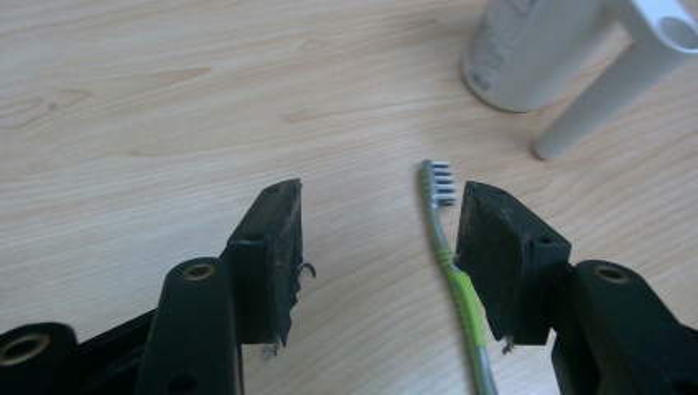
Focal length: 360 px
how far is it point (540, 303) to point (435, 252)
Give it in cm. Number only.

12.5

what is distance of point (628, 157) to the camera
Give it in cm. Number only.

24.8

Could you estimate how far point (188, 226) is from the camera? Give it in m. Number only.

0.192

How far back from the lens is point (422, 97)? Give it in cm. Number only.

24.8

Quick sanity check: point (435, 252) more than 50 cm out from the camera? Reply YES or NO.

NO

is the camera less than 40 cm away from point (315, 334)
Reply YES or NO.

YES

